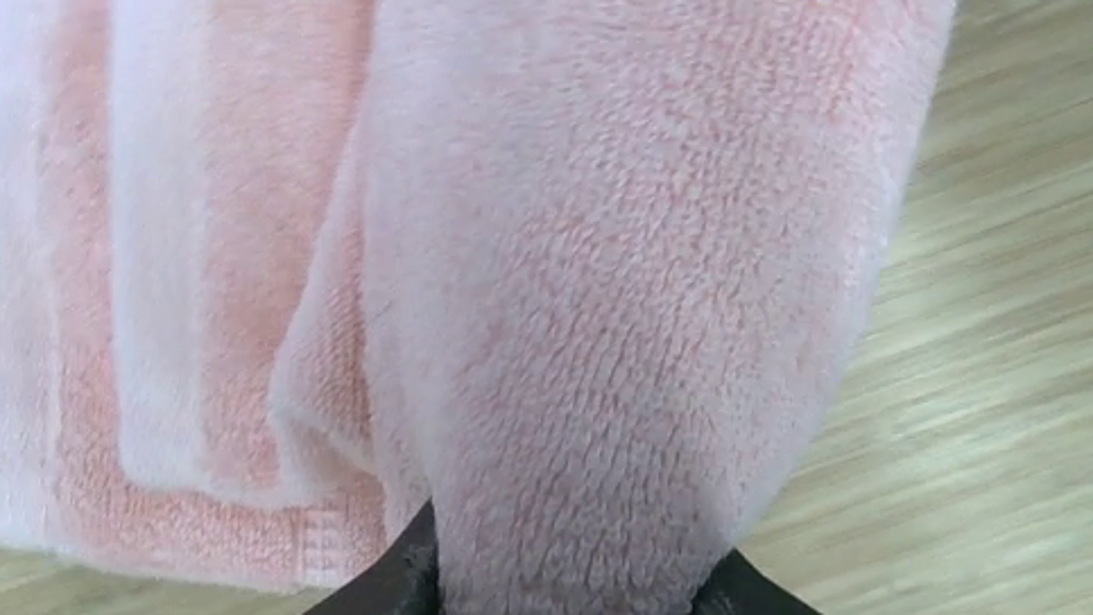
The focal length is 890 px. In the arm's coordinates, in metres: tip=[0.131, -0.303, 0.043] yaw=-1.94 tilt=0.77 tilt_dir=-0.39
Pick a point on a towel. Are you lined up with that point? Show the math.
Towel: at (265, 143)
Where the gripper would land if lowered vertically: (572, 527)
Offset right in the picture ≈ -0.051 m
Offset up in the picture ≈ 0.064 m
Picture right, in the arm's axes = (cos(yaw), sin(yaw)) = (cos(-1.94), sin(-1.94)) = (-0.361, -0.933)
Picture up, in the arm's axes = (-sin(yaw), cos(yaw)) = (0.933, -0.361)
Move = offset right × picture right + offset up × picture up = -0.051 × (-0.361, -0.933) + 0.064 × (0.933, -0.361) = (0.078, 0.024) m
Target = tip + move = (0.131, -0.303) + (0.078, 0.024) = (0.209, -0.279) m
Length of the move = √(0.078² + 0.024²) = 0.082 m
Lined up (within 0.02 m)? 0.082 ≥ 0.02, so no
